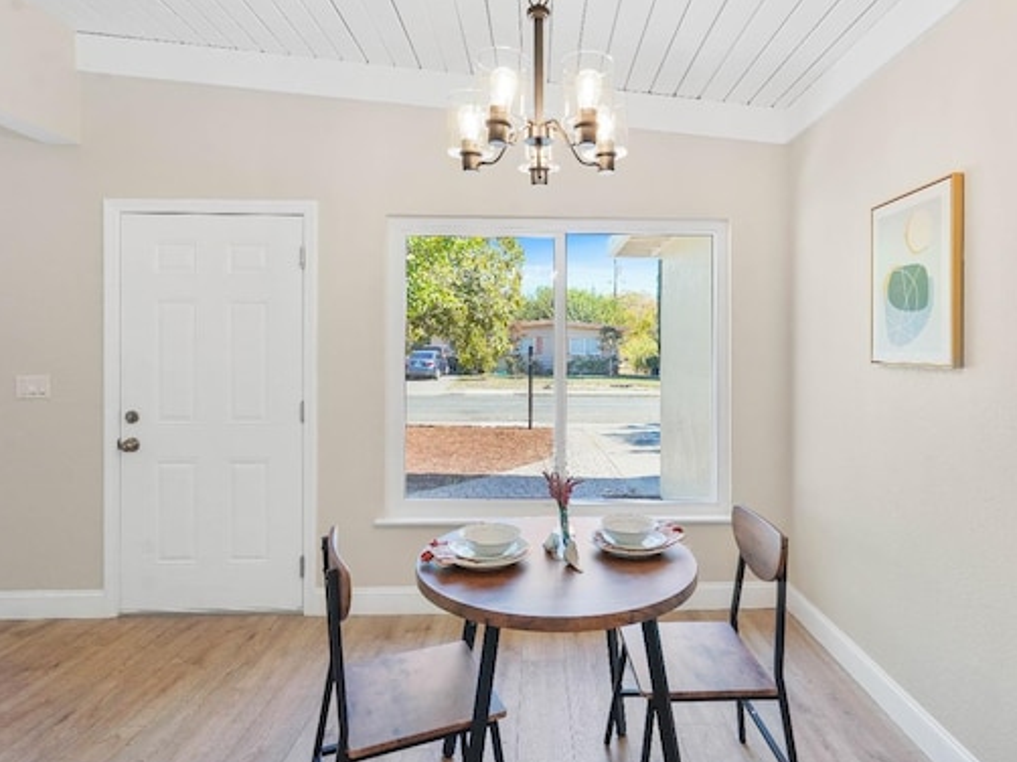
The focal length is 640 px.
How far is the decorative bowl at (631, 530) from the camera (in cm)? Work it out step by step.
Endpoints: (601, 524), (653, 529)
True size ≈ 15.6 cm
Size in pixels = sqrt((653 - 601)^2 + (529 - 524)^2) = 52 px
Distance from the camera = focal length * true size / size in pixels = 640 * 15.6 / 52 = 192.0 cm
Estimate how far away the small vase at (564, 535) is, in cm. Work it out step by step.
Endpoints: (563, 505), (566, 559)
True size ≈ 16.0 cm
Size in pixels = sqrt((566 - 563)^2 + (559 - 505)^2) = 54 px
Distance from the camera = focal length * true size / size in pixels = 640 * 16.0 / 54 = 189.6 cm
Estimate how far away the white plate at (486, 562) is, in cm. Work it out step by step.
Endpoints: (448, 558), (526, 554)
True size ≈ 21.5 cm
Size in pixels = sqrt((526 - 448)^2 + (558 - 554)^2) = 78 px
Distance from the camera = focal length * true size / size in pixels = 640 * 21.5 / 78 = 176.4 cm
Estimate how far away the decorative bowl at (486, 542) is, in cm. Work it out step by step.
Endpoints: (461, 538), (520, 536)
True size ≈ 17.0 cm
Size in pixels = sqrt((520 - 461)^2 + (538 - 536)^2) = 59 px
Distance from the camera = focal length * true size / size in pixels = 640 * 17.0 / 59 = 184.4 cm
